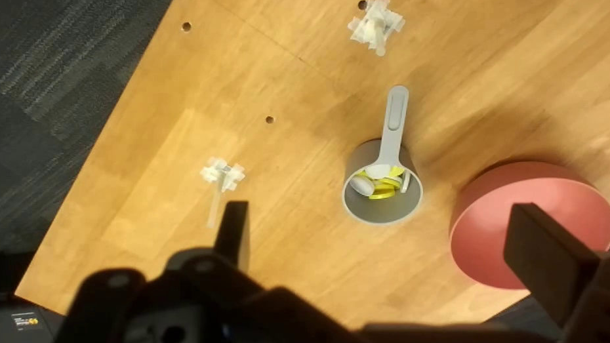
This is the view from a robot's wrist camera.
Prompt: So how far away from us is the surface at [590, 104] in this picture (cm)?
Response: 50.8 centimetres.

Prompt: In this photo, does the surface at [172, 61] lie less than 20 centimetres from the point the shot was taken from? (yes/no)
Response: No.

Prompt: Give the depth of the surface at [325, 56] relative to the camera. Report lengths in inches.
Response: 19.3 inches.

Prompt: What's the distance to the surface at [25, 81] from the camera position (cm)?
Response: 136.0 centimetres.

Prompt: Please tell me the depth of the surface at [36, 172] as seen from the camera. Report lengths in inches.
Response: 61.4 inches.

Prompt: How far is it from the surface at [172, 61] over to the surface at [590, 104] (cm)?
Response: 43.7 centimetres.

